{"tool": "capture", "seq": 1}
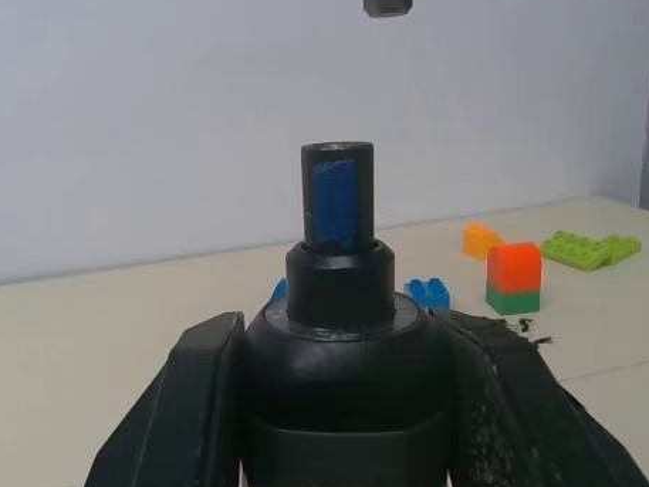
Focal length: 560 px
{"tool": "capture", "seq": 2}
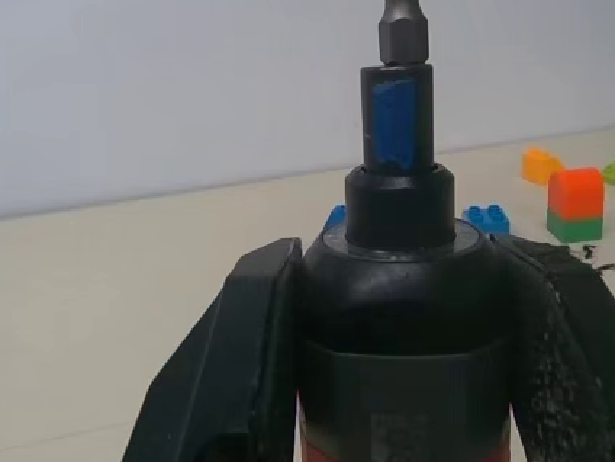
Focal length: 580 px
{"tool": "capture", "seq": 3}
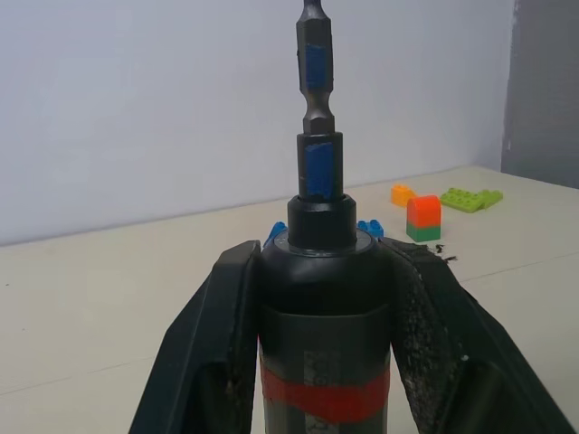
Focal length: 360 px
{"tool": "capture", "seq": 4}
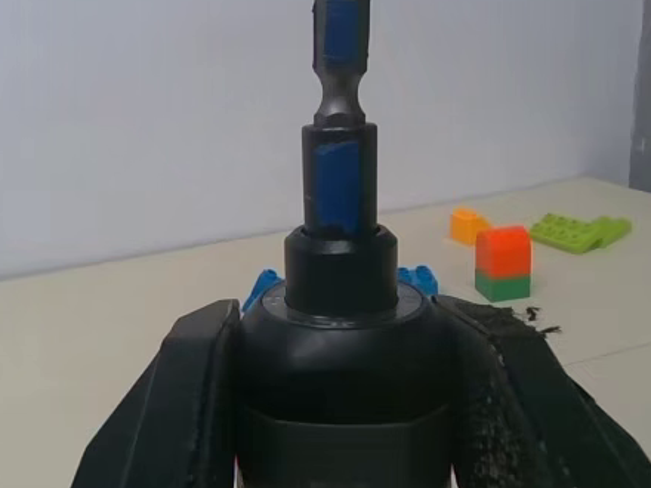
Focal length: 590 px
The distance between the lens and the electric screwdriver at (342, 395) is 77 millimetres.
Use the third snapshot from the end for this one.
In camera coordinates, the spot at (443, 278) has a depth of 78 millimetres.
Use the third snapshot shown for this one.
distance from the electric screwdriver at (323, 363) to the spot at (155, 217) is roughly 604 millimetres
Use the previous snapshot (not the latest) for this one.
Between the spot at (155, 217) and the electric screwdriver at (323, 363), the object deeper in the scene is the spot at (155, 217).
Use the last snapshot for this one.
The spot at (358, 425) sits 77 millimetres from the camera.
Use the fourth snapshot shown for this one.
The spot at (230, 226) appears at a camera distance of 655 millimetres.
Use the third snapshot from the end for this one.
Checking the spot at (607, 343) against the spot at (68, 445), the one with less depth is the spot at (607, 343).
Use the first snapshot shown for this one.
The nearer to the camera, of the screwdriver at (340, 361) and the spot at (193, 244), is the screwdriver at (340, 361).
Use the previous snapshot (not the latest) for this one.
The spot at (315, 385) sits 81 millimetres from the camera.
